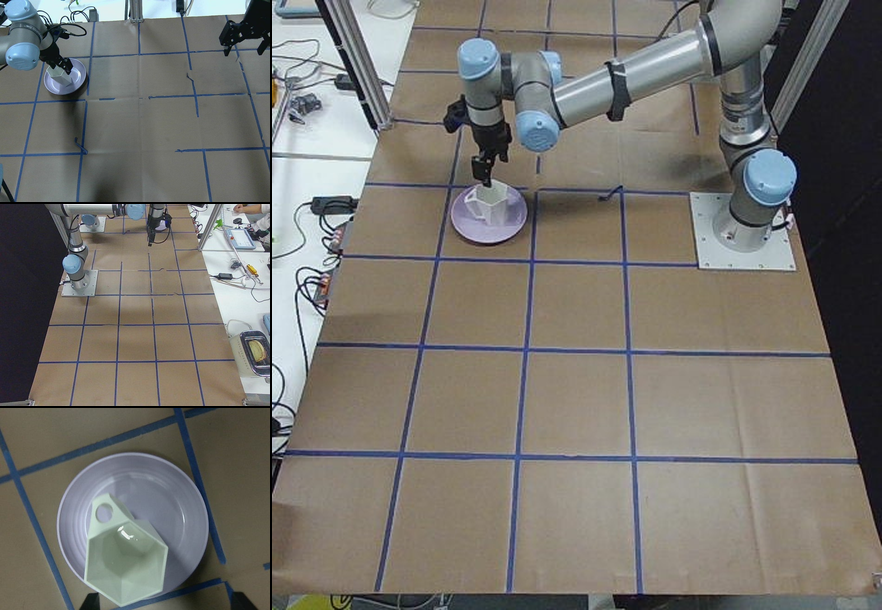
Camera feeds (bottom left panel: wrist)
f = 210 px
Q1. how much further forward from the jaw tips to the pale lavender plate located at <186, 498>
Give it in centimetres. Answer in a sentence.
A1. To be level with the pale lavender plate located at <186, 498>, the gripper must still advance 13.5 centimeters.

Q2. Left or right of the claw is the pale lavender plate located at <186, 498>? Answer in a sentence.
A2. Measured against the claw, the pale lavender plate located at <186, 498> lies right.

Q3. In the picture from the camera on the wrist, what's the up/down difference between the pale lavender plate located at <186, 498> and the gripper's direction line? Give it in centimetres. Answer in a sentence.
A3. On the wrist cam picture, the pale lavender plate located at <186, 498> is away from where the fingers aim, vertically, by 7.0 centimeters up.

